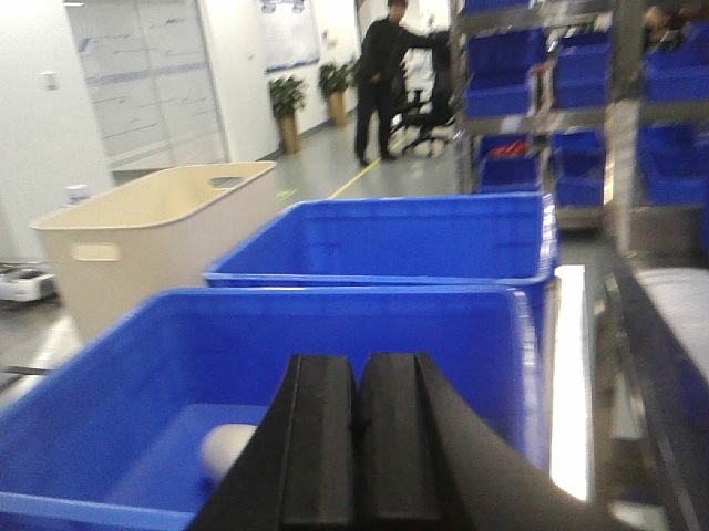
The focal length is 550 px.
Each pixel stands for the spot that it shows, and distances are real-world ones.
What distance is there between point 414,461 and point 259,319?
1.823 ft

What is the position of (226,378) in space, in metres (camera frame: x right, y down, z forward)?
(-0.156, 0.163, 0.673)

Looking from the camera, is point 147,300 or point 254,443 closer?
point 254,443

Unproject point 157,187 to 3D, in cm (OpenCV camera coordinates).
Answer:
(-37.2, -11.2, 104.6)

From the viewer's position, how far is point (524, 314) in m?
0.498

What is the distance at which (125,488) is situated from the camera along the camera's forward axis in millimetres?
575

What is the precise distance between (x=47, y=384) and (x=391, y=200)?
0.567m

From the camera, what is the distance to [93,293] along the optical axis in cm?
78.2

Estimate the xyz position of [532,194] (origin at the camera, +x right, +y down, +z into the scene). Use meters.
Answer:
(0.272, -0.080, 0.840)

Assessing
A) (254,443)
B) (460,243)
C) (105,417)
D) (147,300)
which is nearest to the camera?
(254,443)

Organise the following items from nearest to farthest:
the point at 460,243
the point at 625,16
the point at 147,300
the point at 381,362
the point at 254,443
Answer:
the point at 254,443
the point at 381,362
the point at 147,300
the point at 625,16
the point at 460,243

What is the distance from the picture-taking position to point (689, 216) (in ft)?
2.626

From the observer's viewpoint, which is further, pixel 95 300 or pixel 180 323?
pixel 95 300

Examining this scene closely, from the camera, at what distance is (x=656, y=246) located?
808 millimetres

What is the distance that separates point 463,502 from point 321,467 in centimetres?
2.4

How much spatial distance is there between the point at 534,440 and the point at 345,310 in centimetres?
28.0

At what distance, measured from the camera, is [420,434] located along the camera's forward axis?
9.6 cm

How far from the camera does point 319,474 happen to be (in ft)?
0.272

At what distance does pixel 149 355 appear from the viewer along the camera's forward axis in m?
0.627

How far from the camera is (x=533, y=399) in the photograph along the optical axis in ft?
1.260

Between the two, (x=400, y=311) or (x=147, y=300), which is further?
(x=147, y=300)

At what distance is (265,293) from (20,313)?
728mm

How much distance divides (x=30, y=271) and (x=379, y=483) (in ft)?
4.158
